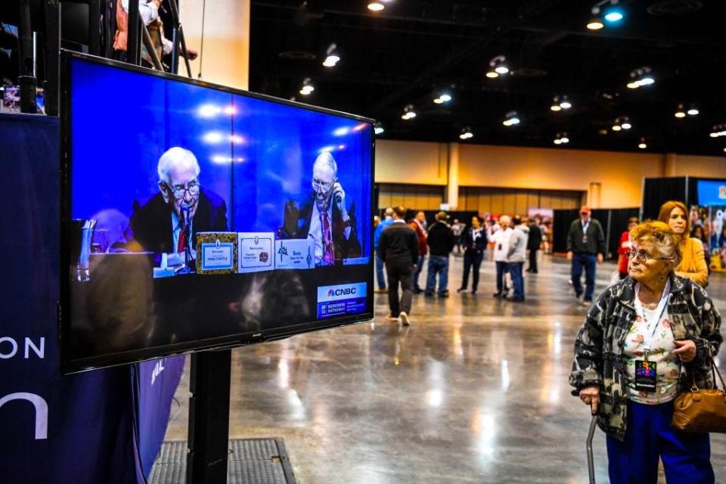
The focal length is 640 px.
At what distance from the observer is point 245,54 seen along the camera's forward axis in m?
8.01

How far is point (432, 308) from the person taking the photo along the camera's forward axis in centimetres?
1103

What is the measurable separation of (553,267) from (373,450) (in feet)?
61.7

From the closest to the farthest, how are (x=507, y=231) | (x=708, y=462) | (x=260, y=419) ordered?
(x=708, y=462) → (x=260, y=419) → (x=507, y=231)

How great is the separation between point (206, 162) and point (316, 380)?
14.3ft

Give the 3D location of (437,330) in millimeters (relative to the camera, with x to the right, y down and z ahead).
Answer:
(1032, 1221, 8859)

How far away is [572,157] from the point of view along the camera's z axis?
33781 millimetres

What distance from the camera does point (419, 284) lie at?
49.5ft

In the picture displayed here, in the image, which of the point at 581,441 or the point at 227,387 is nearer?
the point at 227,387

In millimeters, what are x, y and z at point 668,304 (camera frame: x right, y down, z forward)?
(1370, 279, 2863)

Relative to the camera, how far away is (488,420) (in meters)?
4.89

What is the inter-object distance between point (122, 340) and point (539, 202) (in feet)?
112

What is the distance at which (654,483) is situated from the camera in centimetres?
286

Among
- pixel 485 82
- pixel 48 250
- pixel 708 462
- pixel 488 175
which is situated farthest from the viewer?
pixel 488 175

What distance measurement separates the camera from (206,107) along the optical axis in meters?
1.85

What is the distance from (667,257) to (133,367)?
233 centimetres

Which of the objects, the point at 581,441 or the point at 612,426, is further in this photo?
the point at 581,441

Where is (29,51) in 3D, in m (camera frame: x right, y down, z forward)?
(-1.27, -0.73, 2.45)

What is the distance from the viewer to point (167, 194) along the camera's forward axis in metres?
1.75

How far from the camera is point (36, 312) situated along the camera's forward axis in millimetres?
2238

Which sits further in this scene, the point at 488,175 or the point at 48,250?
the point at 488,175

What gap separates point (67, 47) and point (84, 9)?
0.88ft

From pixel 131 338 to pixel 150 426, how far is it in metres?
1.82
